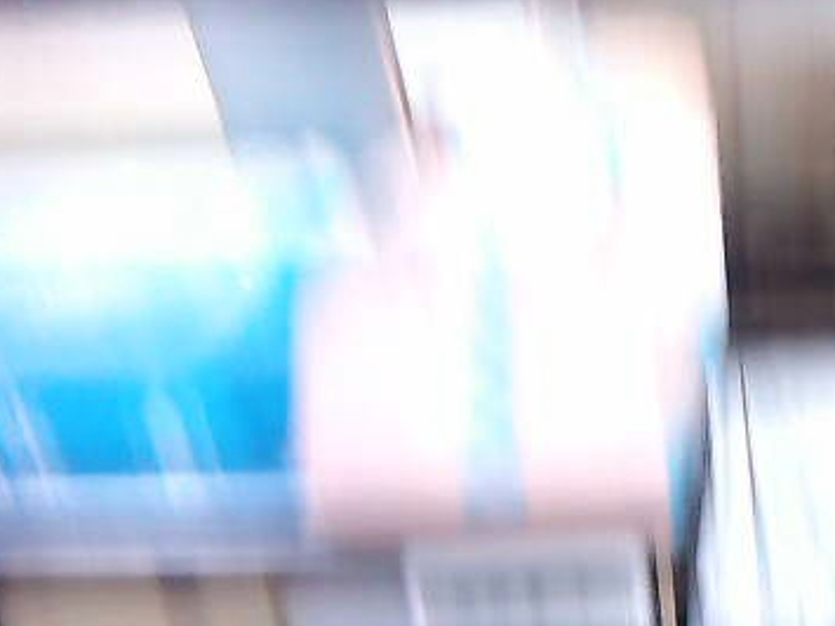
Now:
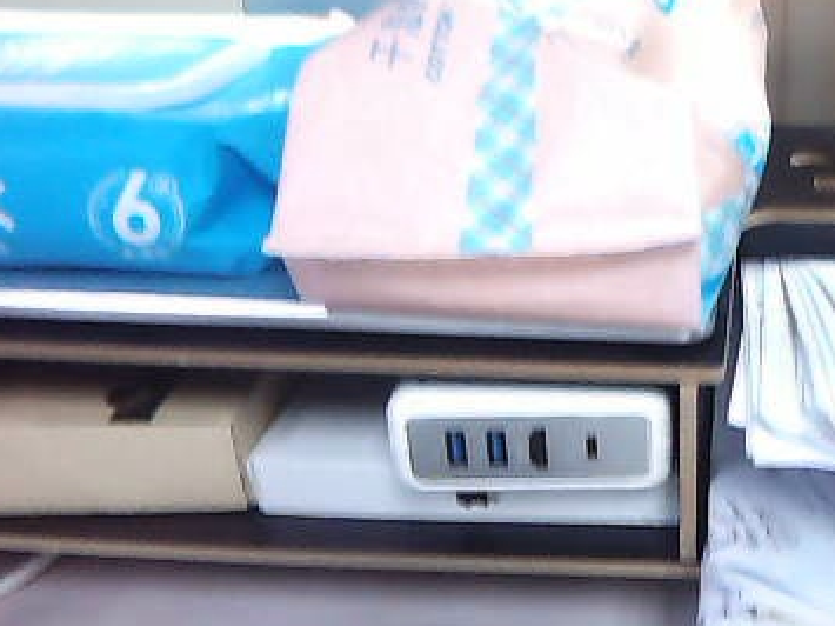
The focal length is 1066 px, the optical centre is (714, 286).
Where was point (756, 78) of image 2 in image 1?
[711, 251]
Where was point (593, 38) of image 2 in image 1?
[563, 275]
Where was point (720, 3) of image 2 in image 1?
[675, 184]
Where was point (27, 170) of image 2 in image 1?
[79, 430]
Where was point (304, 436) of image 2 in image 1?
[334, 610]
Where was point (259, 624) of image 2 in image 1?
out of view
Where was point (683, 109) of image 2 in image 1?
[644, 346]
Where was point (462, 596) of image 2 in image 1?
out of view
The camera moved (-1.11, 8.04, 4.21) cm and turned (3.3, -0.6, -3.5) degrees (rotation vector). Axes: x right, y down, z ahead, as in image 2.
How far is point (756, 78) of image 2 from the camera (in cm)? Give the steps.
Match in image 1: (711, 251)
Lens distortion: small
Without the rotation = (711, 251) rotated by (-3.3, 0.6, 3.5) degrees = (722, 313)
Shift in y = 313 - 78 = 235 px
Pixels from centre = 313 - 286 = 27 px
Depth = (focal length × move down - pixels from centre × move ahead) / shift = (1066 × 8.04 - 27 × 4.21) / 235 = (8570.64 - 113.67) / 235 = 8456.97 / 235 = 36.0 cm
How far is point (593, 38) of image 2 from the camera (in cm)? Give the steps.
Match in image 1: (563, 275)
Lens distortion: small
Without the rotation = (563, 275) rotated by (-3.3, 0.6, 3.5) degrees = (573, 328)
Shift in y = 328 - 38 = 290 px
Pixels from centre = 328 - 286 = 42 px
Depth = (focal length × move down - pixels from centre × move ahead) / shift = (1066 × 8.04 - 42 × 4.21) / 290 = (8570.64 - 176.82) / 290 = 8393.82 / 290 = 28.9 cm
